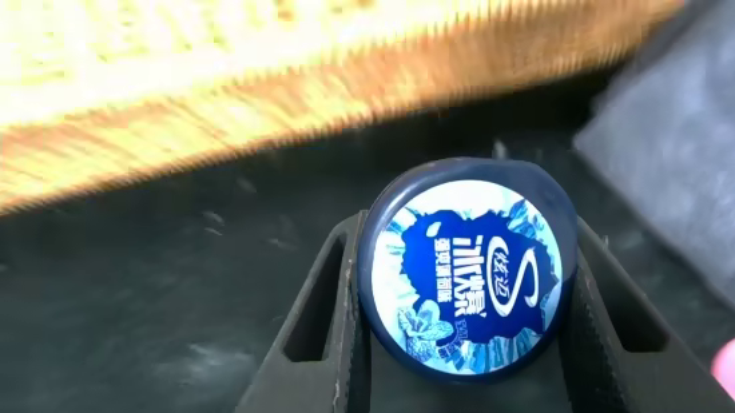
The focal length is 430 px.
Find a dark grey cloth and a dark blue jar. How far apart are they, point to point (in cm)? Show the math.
Dark grey cloth: pixel (716, 139), depth: about 14.6 cm
Dark blue jar: pixel (468, 258), depth: about 8.9 cm
Gap across the image: about 9.9 cm
Depth gap = 14.6 - 8.9 = 5.7 cm
Total distance = sqrt(gap across the image^2 + depth gap^2) = sqrt(9.9^2 + 5.7^2) = 11.4 cm
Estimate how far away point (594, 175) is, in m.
0.172
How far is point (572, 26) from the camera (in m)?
0.136
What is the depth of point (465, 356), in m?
0.091
